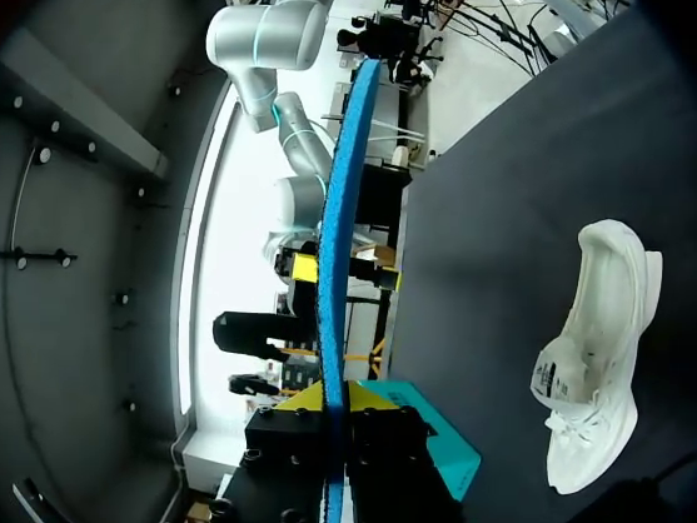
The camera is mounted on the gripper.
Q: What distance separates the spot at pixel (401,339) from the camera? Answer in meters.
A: 0.840
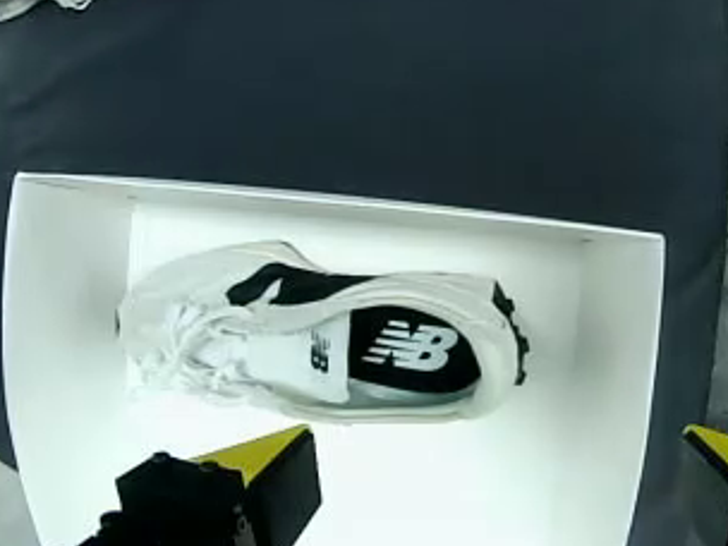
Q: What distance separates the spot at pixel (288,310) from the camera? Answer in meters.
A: 0.286
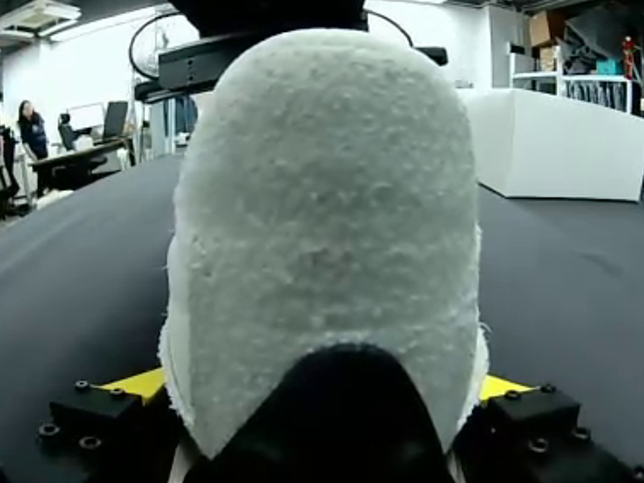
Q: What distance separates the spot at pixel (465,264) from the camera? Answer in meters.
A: 0.072
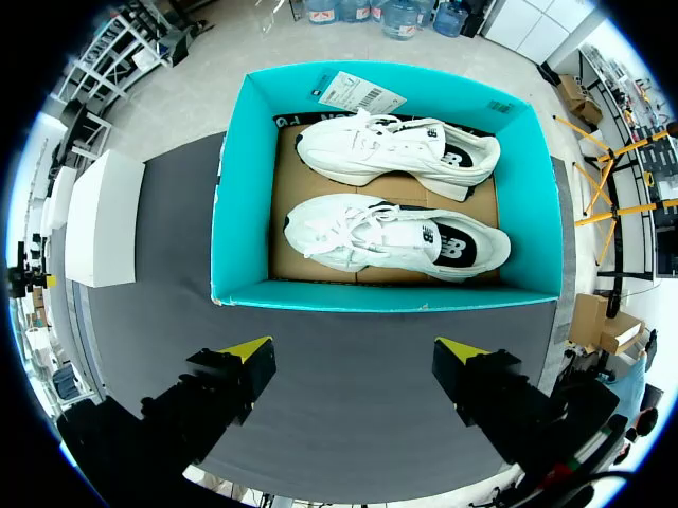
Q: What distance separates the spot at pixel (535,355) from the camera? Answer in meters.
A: 0.344
